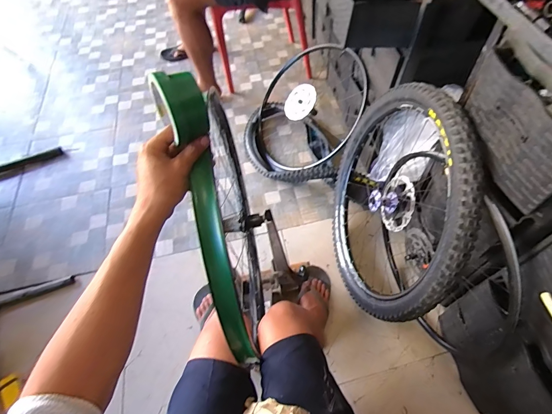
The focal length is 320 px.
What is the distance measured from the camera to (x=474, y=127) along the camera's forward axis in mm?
673

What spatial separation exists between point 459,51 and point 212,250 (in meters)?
1.084

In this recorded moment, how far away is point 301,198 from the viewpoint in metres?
1.393

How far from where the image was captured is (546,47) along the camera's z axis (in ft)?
1.559

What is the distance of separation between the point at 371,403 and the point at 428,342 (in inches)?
10.96

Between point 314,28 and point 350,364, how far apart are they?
74.54 inches

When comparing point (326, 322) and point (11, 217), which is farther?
point (11, 217)

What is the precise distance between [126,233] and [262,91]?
5.088 ft

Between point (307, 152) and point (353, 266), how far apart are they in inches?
24.47

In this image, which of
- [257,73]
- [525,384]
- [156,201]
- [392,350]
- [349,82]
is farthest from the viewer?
[257,73]

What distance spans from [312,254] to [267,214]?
57.4 cm

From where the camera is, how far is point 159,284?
117.0 centimetres

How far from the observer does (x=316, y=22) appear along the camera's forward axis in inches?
74.52

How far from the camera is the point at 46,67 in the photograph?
2.040 metres

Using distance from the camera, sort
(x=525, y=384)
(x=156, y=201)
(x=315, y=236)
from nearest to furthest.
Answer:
(x=156, y=201) < (x=525, y=384) < (x=315, y=236)

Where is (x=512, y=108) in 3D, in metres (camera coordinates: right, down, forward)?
(0.458, -0.190, 0.563)

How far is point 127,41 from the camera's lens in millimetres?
2140

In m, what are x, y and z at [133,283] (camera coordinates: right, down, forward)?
(-0.173, 0.095, 0.414)

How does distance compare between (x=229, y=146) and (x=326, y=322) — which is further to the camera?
(x=326, y=322)

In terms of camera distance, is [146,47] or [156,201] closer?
[156,201]

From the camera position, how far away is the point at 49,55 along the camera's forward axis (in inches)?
84.39

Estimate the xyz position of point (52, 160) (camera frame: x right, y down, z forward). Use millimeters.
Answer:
(-1019, -214, 1592)

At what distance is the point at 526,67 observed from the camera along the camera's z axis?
53.0cm
